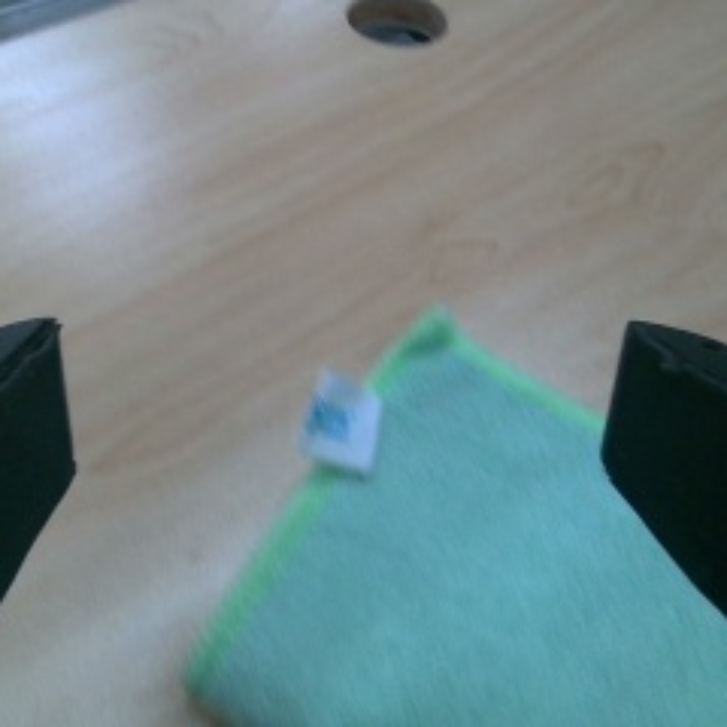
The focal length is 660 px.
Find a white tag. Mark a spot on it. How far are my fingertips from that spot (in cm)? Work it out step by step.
Where the fingertips would meet: at (355, 375), depth ≈ 11.2 cm
White tag: at (337, 434), depth ≈ 19.1 cm
Forward = object depth − fingertip depth = 19.1 − 11.2 = 7.9 cm
Right of the fingertips ≈ 0.2 cm
Down from the fingertips ≈ 1.9 cm
Straight-line distance = √(forward² + right² + down²) = √(7.9² + 0.2² + 1.9²) = 8.1 cm
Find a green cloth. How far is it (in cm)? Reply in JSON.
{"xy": [464, 595], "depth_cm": 16.7}
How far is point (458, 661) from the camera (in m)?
0.158
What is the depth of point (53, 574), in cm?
16.6
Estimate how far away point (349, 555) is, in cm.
17.2
